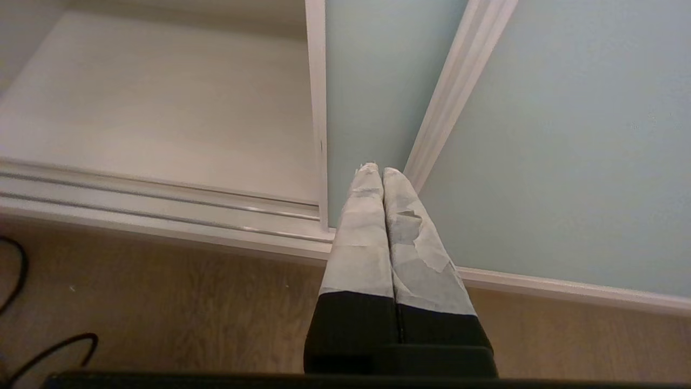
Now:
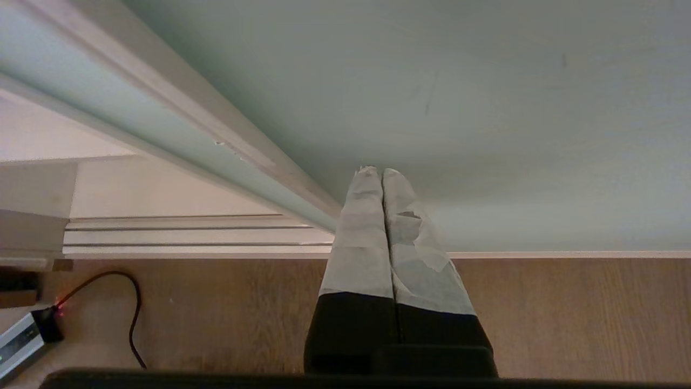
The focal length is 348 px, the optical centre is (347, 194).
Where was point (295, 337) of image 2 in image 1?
[237, 359]
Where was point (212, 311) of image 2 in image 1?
[128, 309]
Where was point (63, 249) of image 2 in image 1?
out of view
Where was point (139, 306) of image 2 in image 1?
[19, 289]
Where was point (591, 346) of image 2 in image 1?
out of view
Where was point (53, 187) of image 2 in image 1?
out of view
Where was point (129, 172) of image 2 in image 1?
[73, 115]
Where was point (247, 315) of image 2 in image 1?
[177, 320]
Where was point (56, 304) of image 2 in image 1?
out of view
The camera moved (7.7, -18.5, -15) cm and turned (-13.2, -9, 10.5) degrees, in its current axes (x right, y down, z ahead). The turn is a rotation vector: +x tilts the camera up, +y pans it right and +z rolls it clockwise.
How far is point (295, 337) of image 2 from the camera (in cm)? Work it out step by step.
Match in image 1: (237, 359)
Lens distortion: small
Without the rotation = (237, 359) rotated by (13.2, 9, -10.5) degrees = (322, 276)
Shift in y = 276 - 337 = -61 px
Pixels from centre = 276 - 194 = 82 px
Depth = (focal length · move down - pixels from centre · move ahead) / shift = (348 · (-18.5) - 82 · (-15)) / (-61) = (-6438 - (-1230)) / (-61) = -5208 / (-61) = 85.4 cm
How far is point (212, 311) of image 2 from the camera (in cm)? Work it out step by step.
Match in image 1: (128, 309)
Lens distortion: small
Without the rotation = (128, 309) rotated by (13.2, 9, -10.5) degrees = (221, 248)
Shift in y = 248 - 311 = -63 px
Pixels from centre = 248 - 194 = 54 px
Depth = (focal length · move down - pixels from centre · move ahead) / shift = (348 · (-18.5) - 54 · (-15)) / (-63) = (-6438 - (-810)) / (-63) = -5628 / (-63) = 89.3 cm
